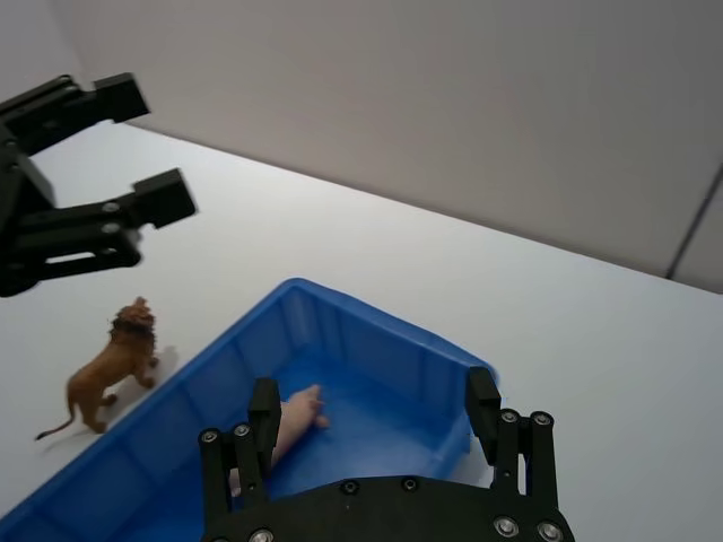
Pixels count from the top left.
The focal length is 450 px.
Q: which one closer to camera, pixel column 67, row 33 or pixel column 710, row 353?
A: pixel column 710, row 353
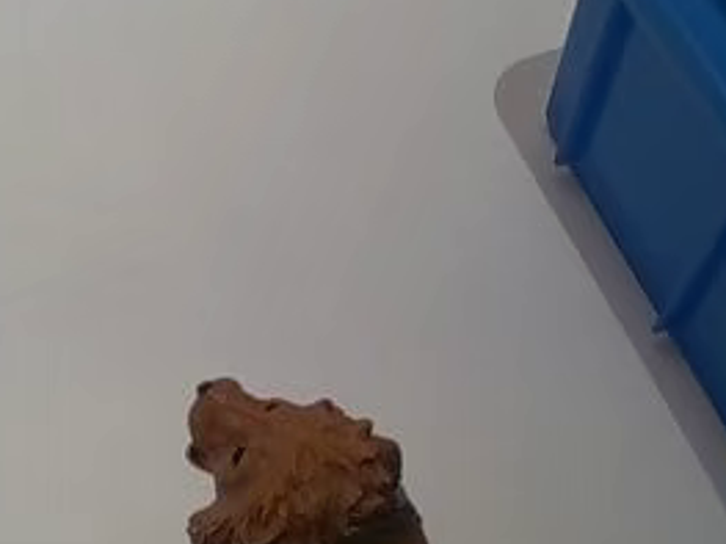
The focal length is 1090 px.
Q: which one closer to camera, pixel column 603, row 103 or pixel column 92, row 23?
A: pixel column 603, row 103
